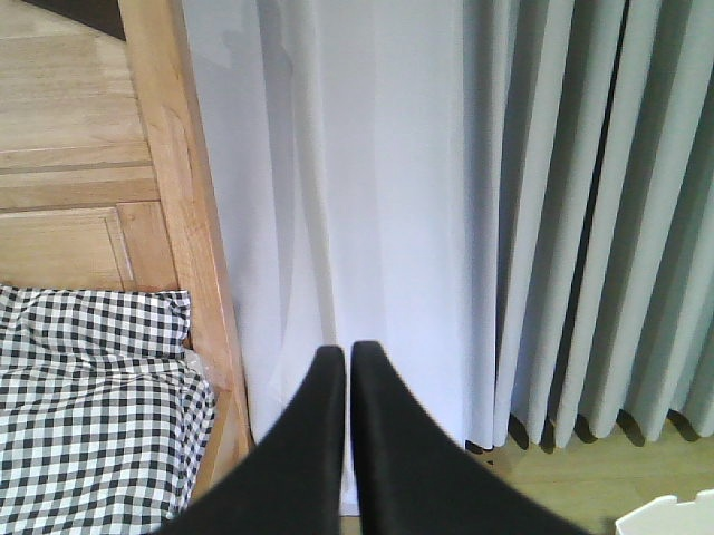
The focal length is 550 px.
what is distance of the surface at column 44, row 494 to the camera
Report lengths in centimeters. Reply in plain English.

The surface at column 44, row 494 sits 61.3 cm from the camera.

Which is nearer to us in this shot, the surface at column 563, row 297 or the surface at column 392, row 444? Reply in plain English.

Looking at the surface at column 563, row 297 and the surface at column 392, row 444, what sits nearer the lens is the surface at column 392, row 444.

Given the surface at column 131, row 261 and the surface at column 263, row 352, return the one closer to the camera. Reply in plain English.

Of the two, the surface at column 131, row 261 and the surface at column 263, row 352, the one nearest the camera is the surface at column 131, row 261.

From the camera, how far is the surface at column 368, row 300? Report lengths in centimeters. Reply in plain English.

The distance between the lens and the surface at column 368, row 300 is 100.8 cm.

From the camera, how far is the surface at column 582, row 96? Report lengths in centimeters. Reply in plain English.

The camera sees the surface at column 582, row 96 at a depth of 94.3 cm.

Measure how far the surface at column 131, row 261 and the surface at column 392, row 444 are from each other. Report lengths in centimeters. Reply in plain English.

Measured in 3D, the distance from the surface at column 131, row 261 to the surface at column 392, row 444 is 82.6 cm.

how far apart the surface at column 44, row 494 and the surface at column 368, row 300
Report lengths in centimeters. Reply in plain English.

A string stretched from the surface at column 44, row 494 to the surface at column 368, row 300 would measure 57.0 cm.

